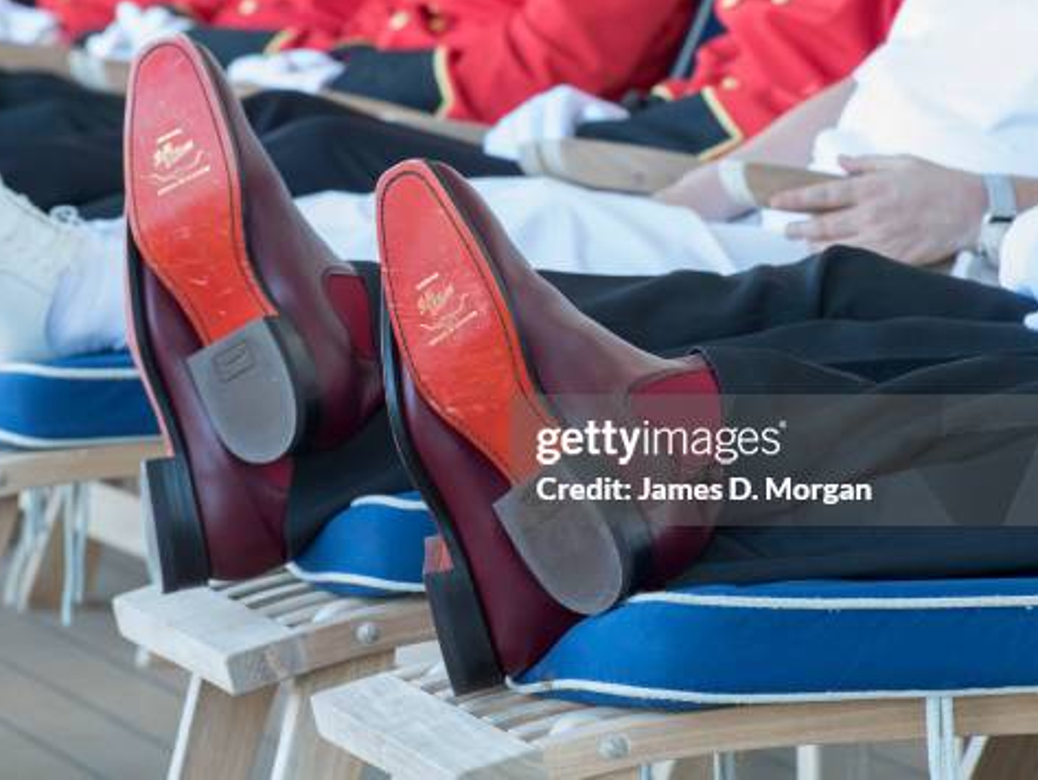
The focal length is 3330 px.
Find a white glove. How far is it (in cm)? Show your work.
Location: (548, 119)
Edges: (485, 141), (616, 104)
Apparent size = sqrt((616 - 485)**2 + (141 - 104)**2) = 136 px
Physical size ~ 13.9 cm
Depth = focal length * physical size / apparent size = 3330 * 13.9 / 136 = 340.3 cm
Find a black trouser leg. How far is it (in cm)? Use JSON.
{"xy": [806, 307], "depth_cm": 232.0}
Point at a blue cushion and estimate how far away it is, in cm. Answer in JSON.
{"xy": [49, 404], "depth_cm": 260.7}
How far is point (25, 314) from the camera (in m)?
2.62
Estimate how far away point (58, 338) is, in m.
2.63
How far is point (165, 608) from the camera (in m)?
2.29
